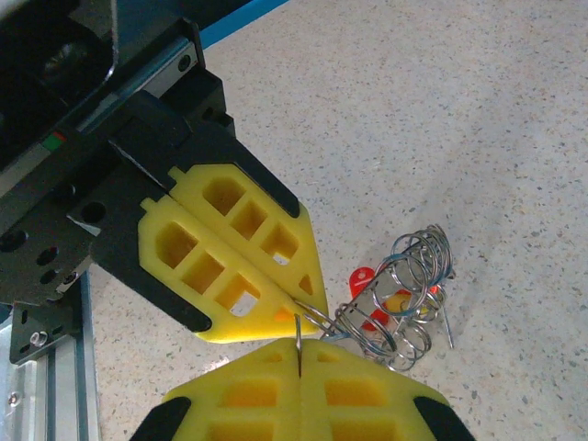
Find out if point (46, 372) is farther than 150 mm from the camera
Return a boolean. True
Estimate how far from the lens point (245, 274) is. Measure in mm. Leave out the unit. 105
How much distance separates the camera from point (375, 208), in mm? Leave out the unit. 299
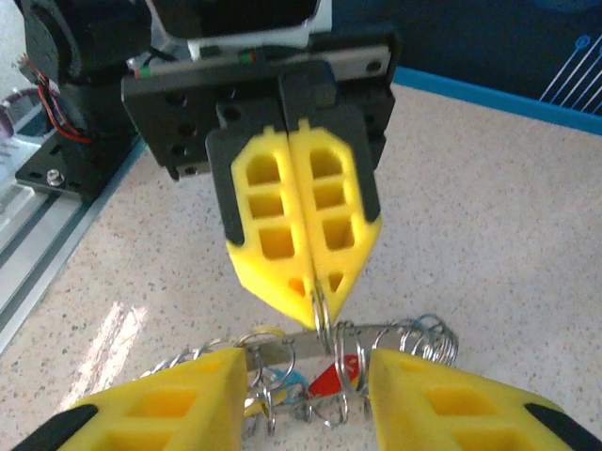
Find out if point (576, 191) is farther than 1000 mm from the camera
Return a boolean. False
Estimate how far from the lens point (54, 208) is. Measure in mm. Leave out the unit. 313
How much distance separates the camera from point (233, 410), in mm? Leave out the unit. 79
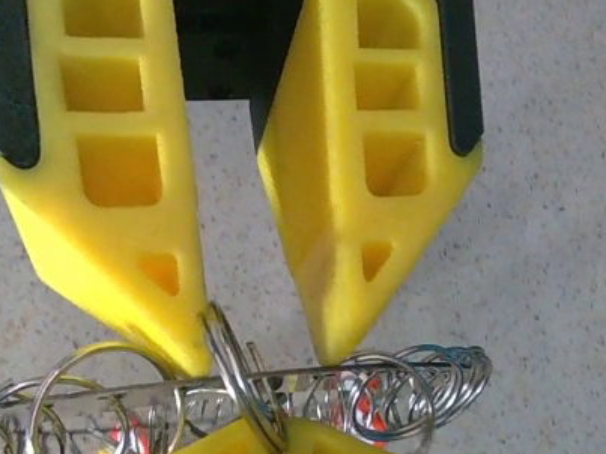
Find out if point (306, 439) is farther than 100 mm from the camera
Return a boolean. False
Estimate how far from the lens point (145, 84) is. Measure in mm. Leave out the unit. 81
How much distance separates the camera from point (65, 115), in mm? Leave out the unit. 77
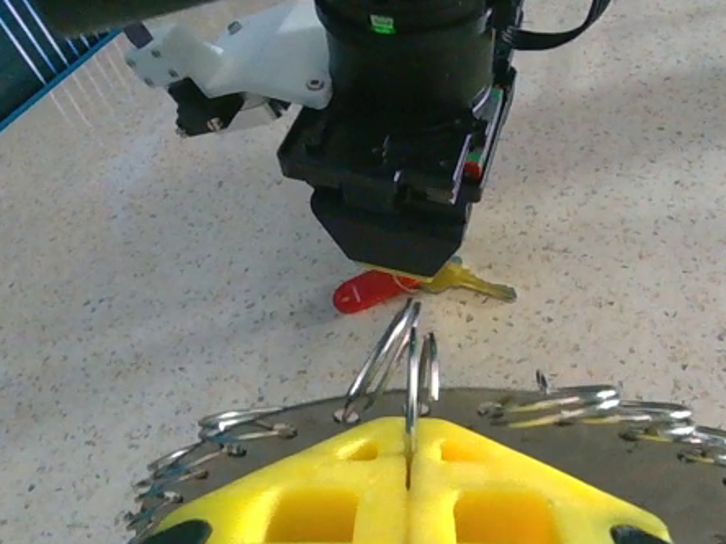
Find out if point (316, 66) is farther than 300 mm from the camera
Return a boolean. False
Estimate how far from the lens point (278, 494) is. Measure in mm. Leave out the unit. 74
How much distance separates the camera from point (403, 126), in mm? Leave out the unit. 208
